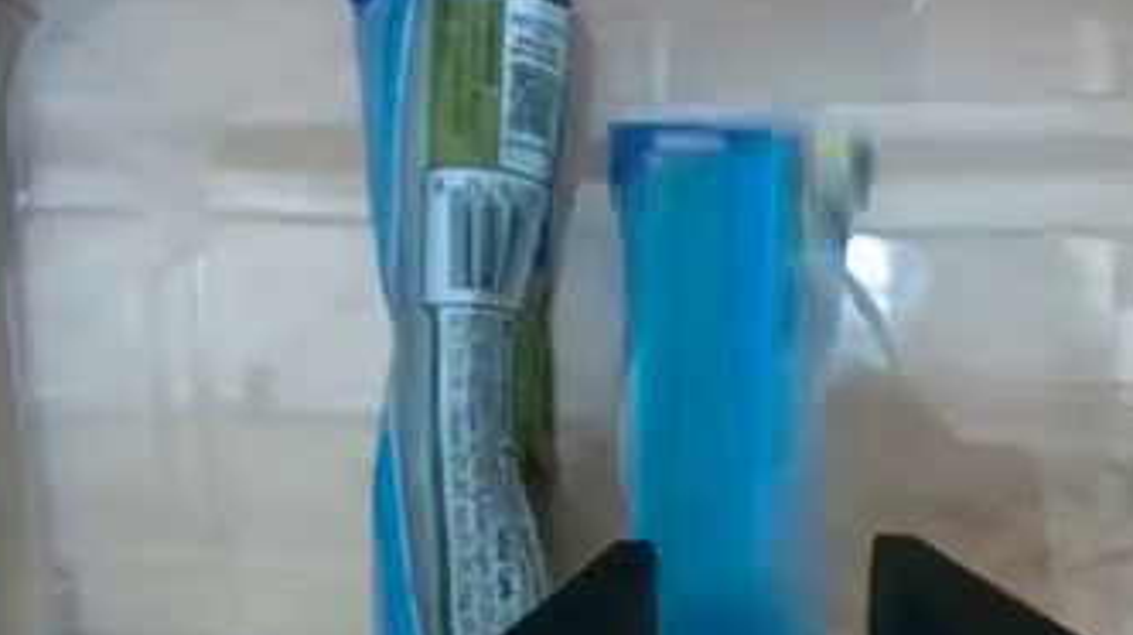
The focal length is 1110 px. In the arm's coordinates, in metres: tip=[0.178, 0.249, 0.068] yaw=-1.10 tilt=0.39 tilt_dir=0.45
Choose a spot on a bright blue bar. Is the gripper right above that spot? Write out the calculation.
Bright blue bar: pixel (732, 425)
Where the gripper would land: (759, 575)
Error right in the picture ≈ -0.003 m
Error up in the picture ≈ 0.017 m
Picture right, in the arm's axes = (cos(yaw), sin(yaw)) = (cos(-1.10), sin(-1.10)) = (0.454, -0.891)
Picture up, in the arm's axes = (-sin(yaw), cos(yaw)) = (0.891, 0.454)
Move = error right × picture right + error up × picture up = -0.003 × (0.454, -0.891) + 0.017 × (0.891, 0.454) = (0.014, 0.010) m
New position = tip + move = (0.178, 0.249) + (0.014, 0.010) = (0.192, 0.259) m
Length of the move = √(0.014² + 0.010²) = 0.017 m
Lined up (within 0.02 m)? 0.017 < 0.02, so yes
